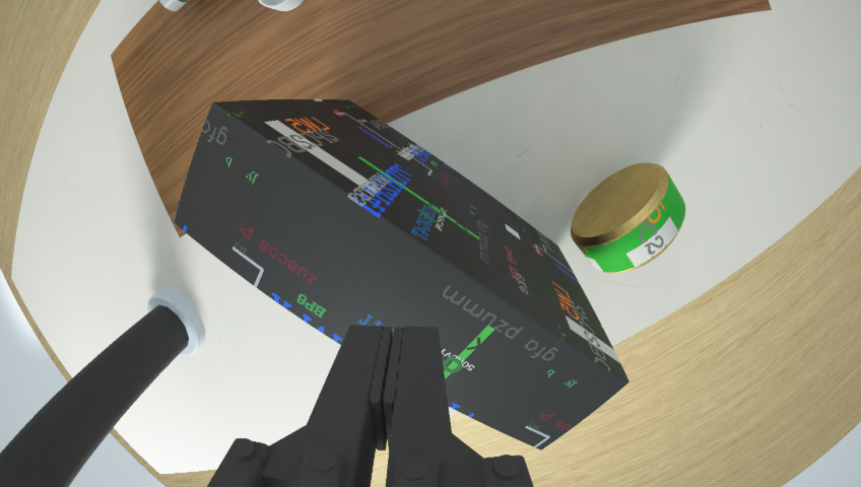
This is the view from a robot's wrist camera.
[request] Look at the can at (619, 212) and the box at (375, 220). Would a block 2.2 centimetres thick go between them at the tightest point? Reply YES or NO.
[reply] NO
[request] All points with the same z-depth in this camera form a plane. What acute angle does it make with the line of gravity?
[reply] 68°
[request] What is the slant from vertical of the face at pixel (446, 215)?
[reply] 0°
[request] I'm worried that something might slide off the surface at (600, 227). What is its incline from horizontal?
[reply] 90°
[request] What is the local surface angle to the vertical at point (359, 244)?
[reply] 90°
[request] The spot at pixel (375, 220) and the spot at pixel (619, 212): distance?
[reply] 16.6 centimetres
